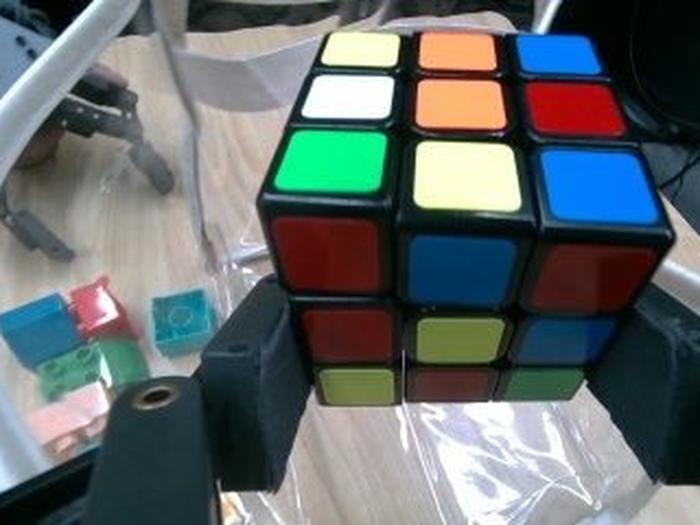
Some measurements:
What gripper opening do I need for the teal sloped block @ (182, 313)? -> The span of the teal sloped block @ (182, 313) from edge to edge is 3.4 centimeters.
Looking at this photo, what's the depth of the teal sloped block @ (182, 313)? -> From the viewpoint of this photo, the teal sloped block @ (182, 313) is 28.7 centimeters away.
